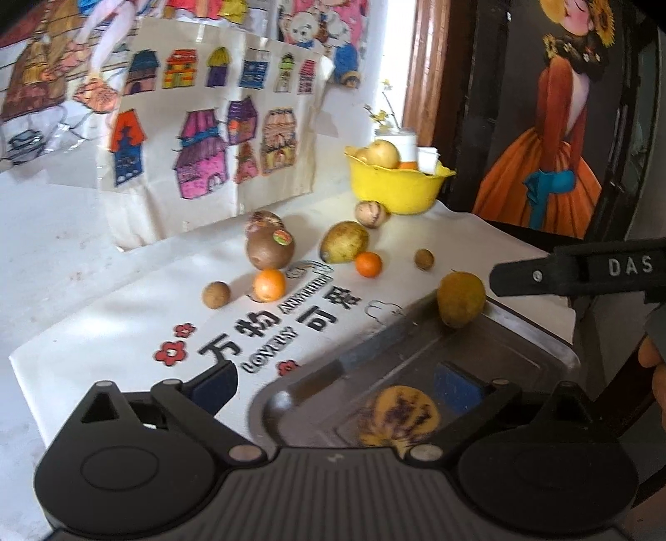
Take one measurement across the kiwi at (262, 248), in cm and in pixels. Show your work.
Physical size: about 5.8 cm
Opposite edges: (245, 248), (294, 248)
Apparent size = 294 - 245 = 49 px
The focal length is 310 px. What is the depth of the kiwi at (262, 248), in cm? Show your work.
Depth = focal length * physical size / apparent size = 310 * 5.8 / 49 = 36.7 cm
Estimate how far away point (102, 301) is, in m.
0.275
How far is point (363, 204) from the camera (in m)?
0.493
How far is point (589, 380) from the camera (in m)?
1.005
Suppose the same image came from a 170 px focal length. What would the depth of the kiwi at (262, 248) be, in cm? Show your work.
Depth = focal length * physical size / apparent size = 170 * 5.8 / 49 = 20.1 cm
